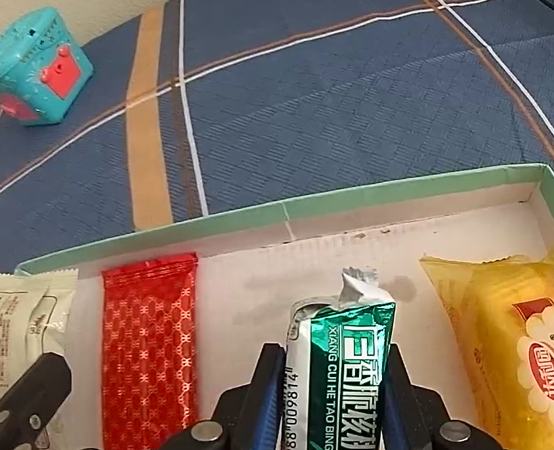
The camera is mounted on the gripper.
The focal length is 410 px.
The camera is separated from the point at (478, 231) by 17 cm.
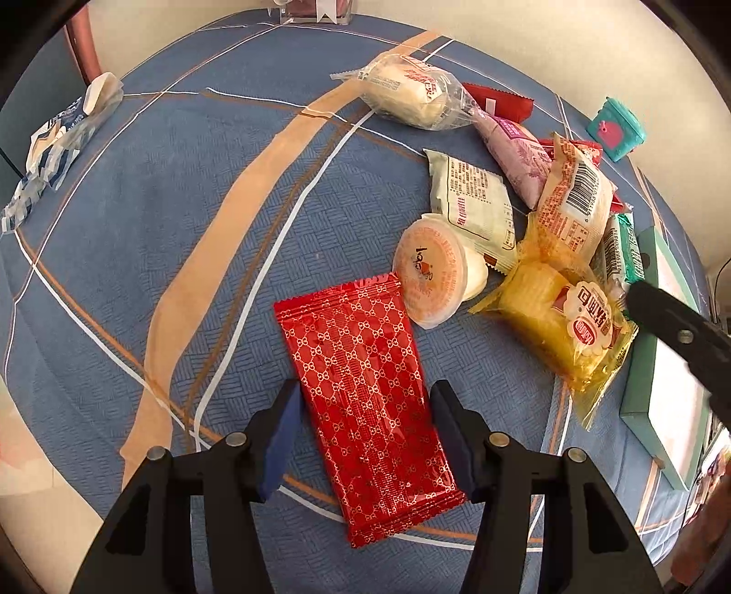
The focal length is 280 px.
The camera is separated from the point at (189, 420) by 10 cm.
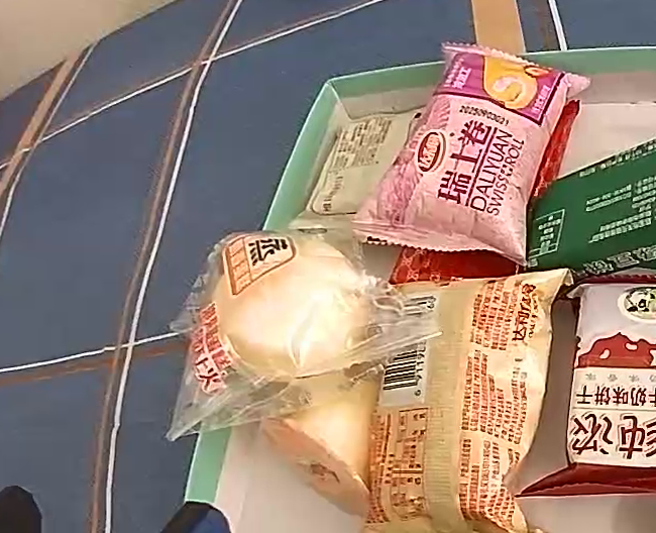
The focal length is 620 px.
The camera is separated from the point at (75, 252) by 39 cm.
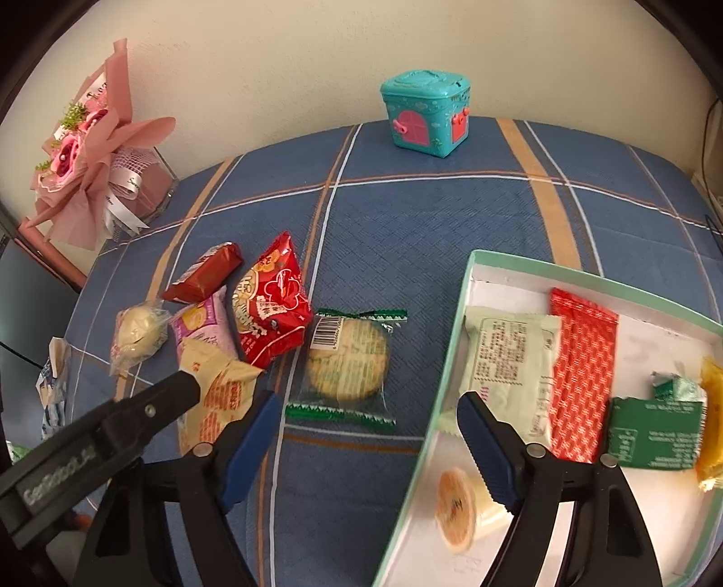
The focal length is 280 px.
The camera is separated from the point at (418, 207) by 22 cm.
